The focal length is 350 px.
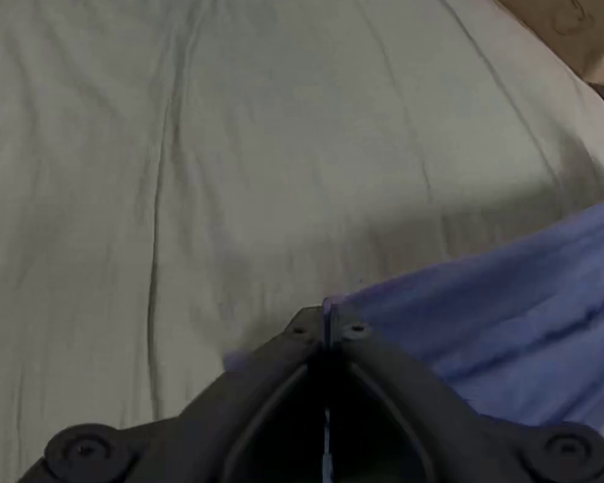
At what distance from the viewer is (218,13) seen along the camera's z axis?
42.5 cm

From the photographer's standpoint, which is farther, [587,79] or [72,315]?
[587,79]

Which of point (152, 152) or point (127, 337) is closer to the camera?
point (127, 337)

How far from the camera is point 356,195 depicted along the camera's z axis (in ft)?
1.058

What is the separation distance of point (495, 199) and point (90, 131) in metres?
0.440

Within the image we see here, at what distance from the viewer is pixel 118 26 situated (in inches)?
14.85

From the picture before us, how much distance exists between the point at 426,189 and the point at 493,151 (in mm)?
139

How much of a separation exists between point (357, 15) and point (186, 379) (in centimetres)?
56.4

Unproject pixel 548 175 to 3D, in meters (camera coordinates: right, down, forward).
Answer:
(0.337, -0.075, 0.394)

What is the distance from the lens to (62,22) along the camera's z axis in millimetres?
366

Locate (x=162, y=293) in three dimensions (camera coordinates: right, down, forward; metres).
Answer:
(-0.104, 0.042, 0.253)

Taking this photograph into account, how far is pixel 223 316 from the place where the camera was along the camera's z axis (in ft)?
0.834

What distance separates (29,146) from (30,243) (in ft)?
0.371

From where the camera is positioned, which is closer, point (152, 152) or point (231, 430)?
point (231, 430)

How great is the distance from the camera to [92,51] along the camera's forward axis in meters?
0.349

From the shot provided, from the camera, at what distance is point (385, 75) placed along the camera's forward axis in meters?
0.420

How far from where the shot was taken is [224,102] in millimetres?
346

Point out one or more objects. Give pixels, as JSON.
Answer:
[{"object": "shirt", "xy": [529, 305]}]
